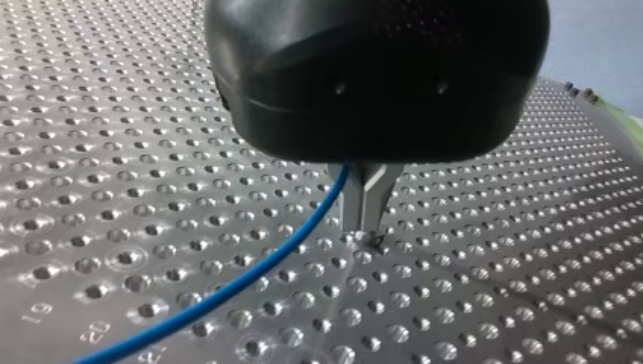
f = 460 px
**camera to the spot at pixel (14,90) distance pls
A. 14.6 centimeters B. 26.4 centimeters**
B. 26.4 centimeters

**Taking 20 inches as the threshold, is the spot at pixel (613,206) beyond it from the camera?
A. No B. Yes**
A. No

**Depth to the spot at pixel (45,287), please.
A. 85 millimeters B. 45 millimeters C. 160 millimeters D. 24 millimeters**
C. 160 millimeters

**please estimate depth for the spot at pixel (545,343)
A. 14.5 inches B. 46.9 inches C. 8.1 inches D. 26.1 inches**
C. 8.1 inches

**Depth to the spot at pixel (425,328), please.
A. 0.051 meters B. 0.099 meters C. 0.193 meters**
C. 0.193 meters

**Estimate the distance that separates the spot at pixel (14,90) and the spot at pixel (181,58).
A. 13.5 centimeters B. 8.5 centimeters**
A. 13.5 centimeters

